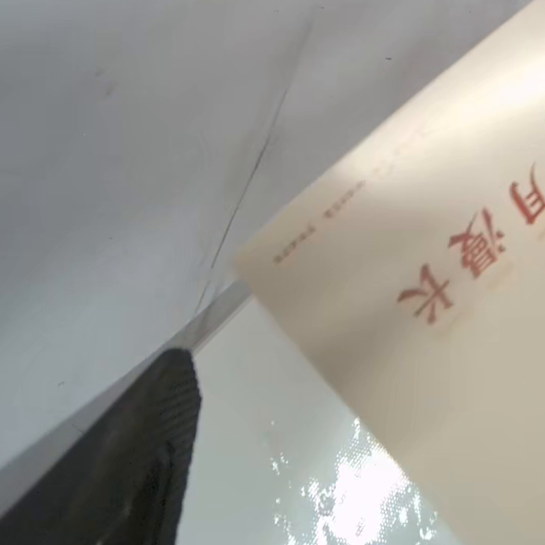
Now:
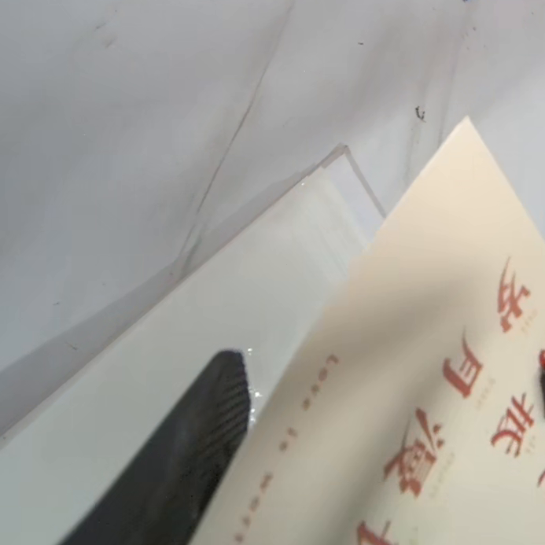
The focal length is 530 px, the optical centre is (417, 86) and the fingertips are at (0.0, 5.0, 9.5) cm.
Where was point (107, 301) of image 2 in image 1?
[117, 375]
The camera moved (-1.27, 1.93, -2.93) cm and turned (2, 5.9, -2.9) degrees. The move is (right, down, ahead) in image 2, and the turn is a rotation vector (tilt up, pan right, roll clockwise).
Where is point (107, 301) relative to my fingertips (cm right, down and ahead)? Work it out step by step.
Match in image 1: (117, 375)
Lens distortion: small
Corrected for the turn = (117, 375) rotated by (-2, -5.9, 2.9) degrees = (16, 402)
Shift in y = 402 - 301 = 101 px
Pixels from centre = 402 - 86 = 316 px
Depth = (focal length * move down - pixels from centre * move ahead) / shift = (530 * 1.93 - 316 * (-2.93)) / 101 = (1022.9 - (-925.88)) / 101 = 1948.78 / 101 = 19.3 cm
Right of the camera ≈ -11.3 cm
Down from the camera ≈ 7.3 cm
Offset = (right, down, depth) - fingertips = (-11.3, 7.3, 19.3) - (0.0, 5.0, 9.5) = (-11.3, 2.3, 9.8) cm
Between the fingers? no
